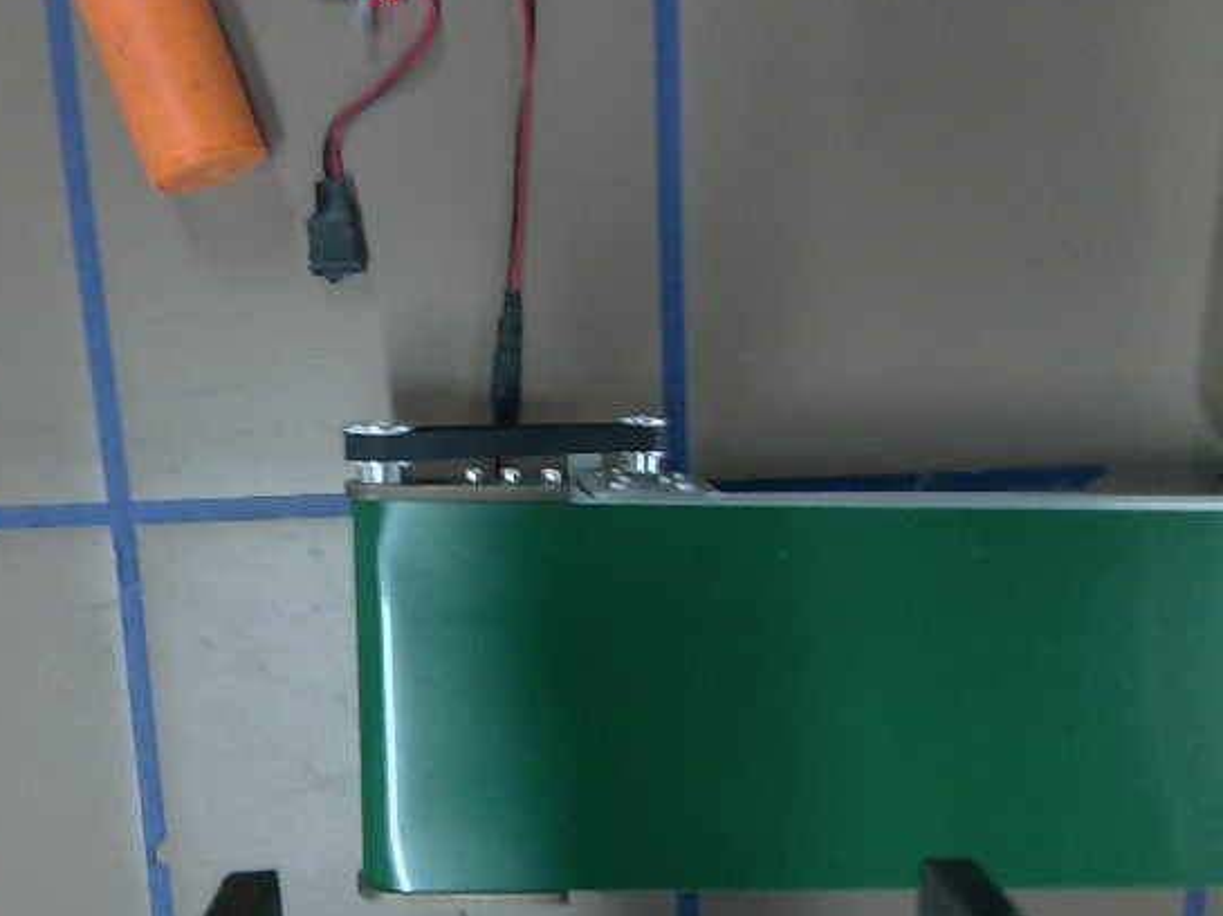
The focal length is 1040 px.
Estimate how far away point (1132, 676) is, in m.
0.39
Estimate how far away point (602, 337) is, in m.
0.44
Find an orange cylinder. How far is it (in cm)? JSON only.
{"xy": [153, 25], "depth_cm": 37.2}
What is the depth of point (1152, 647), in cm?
38.9
